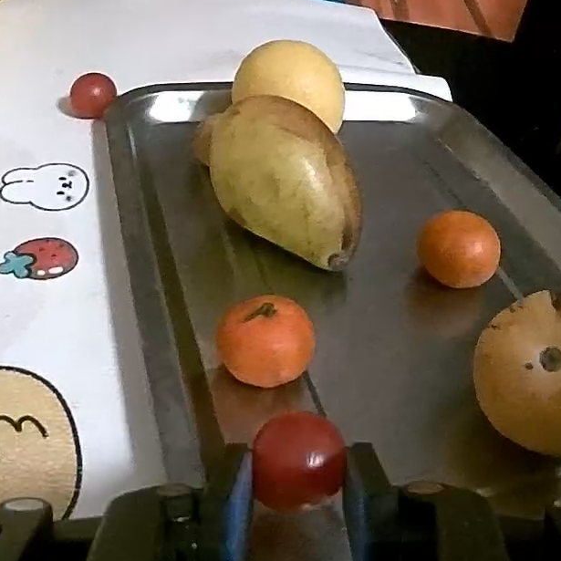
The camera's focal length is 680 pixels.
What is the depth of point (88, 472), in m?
0.173
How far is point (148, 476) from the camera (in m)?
0.176
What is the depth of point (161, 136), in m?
0.326
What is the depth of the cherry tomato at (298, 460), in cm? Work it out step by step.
Actual size ≈ 2.3 cm
Opposite edges: (298, 412), (298, 509)
Size in pixels = 509 - 412 = 97 px
Depth = focal length · actual size / size in pixels = 680 · 2.3 / 97 = 16.1 cm
